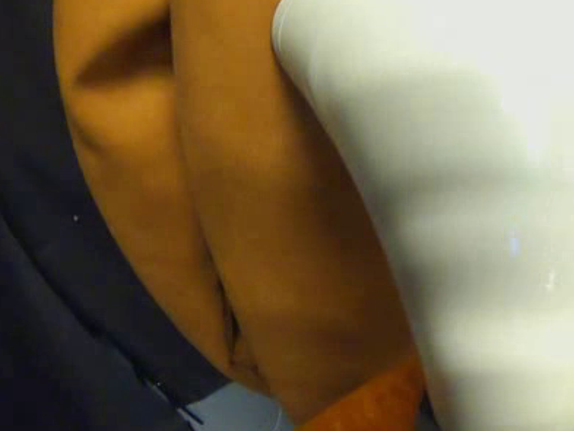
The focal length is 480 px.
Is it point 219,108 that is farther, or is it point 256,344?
point 256,344

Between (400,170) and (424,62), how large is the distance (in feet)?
0.09

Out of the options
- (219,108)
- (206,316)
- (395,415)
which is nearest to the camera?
(395,415)

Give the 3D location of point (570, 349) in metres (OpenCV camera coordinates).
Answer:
(0.058, 0.036, 0.088)

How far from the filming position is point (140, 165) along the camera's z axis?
0.17m

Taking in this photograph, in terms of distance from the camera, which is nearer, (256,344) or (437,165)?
(437,165)

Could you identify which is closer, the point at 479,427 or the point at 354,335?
the point at 479,427

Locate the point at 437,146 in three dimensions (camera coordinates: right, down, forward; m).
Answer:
(0.030, -0.016, 0.090)

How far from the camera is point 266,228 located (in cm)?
16.2

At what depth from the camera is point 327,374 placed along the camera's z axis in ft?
0.67

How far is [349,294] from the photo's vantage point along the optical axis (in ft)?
0.56

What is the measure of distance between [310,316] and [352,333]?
1.8 centimetres

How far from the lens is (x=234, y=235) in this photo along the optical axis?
0.552ft

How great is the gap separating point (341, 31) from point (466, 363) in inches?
3.48

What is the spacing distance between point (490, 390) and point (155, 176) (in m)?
0.13

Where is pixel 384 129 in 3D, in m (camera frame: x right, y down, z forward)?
(0.020, -0.020, 0.097)

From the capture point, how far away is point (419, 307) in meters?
0.10

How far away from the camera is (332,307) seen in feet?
0.58

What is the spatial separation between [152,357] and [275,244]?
3.667 ft

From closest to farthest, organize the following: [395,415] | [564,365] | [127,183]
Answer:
[564,365] → [395,415] → [127,183]

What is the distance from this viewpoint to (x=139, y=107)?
0.509ft

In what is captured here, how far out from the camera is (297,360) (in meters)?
0.20

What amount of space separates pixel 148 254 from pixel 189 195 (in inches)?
1.77
